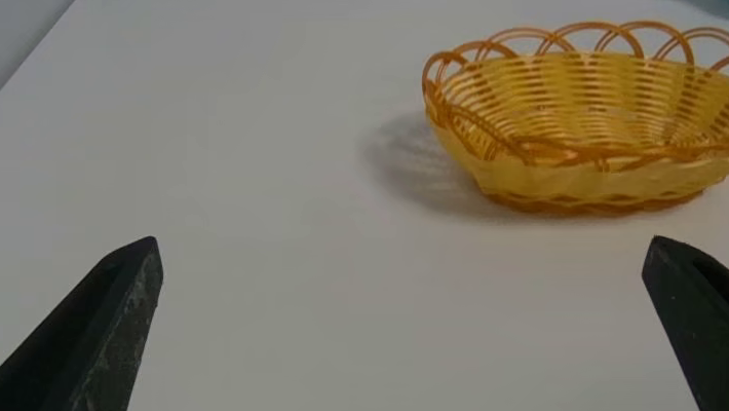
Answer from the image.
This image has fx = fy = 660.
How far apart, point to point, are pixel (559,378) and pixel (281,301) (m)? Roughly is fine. 0.12
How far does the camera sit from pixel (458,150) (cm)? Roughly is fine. 32
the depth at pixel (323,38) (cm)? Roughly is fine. 50
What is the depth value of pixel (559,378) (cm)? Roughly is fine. 26
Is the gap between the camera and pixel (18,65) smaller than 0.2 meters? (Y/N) N
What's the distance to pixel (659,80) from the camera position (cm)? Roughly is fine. 38
